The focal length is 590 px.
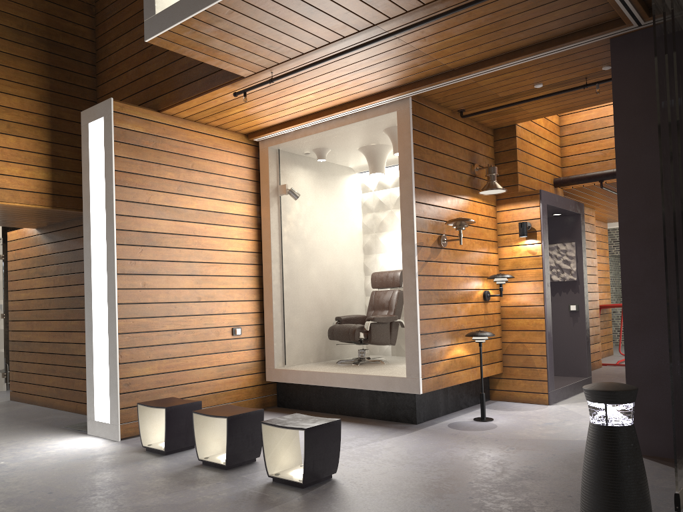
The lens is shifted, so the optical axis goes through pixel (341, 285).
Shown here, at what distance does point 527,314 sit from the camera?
6.44 metres

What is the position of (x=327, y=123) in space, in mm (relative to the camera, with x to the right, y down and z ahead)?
(-139, -1643, 5992)

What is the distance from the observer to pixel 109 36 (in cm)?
629

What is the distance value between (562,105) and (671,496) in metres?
3.94

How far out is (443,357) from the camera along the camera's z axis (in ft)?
18.5

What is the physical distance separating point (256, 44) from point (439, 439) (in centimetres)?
343

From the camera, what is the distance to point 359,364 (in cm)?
655

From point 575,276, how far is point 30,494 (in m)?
6.23

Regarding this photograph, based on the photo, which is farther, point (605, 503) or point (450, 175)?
point (450, 175)

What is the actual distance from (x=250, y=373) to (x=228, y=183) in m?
2.07

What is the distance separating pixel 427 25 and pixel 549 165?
377cm

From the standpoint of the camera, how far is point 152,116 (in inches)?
222

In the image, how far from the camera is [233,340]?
6283mm

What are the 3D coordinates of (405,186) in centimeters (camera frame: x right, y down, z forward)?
(59, -90, 539)

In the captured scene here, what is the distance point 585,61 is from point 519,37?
2.71ft

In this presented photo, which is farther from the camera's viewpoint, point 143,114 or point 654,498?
point 143,114

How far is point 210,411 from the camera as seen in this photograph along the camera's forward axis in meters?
4.40

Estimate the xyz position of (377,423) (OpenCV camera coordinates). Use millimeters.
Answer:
(341, 1321, 5647)

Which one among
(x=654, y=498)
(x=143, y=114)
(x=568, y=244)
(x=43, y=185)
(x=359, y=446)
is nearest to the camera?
(x=654, y=498)

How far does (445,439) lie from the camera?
4.91 m

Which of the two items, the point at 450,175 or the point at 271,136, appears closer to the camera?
the point at 450,175

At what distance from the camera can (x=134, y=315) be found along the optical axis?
541cm

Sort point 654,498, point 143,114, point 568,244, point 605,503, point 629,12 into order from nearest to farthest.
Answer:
point 605,503 < point 654,498 < point 629,12 < point 143,114 < point 568,244
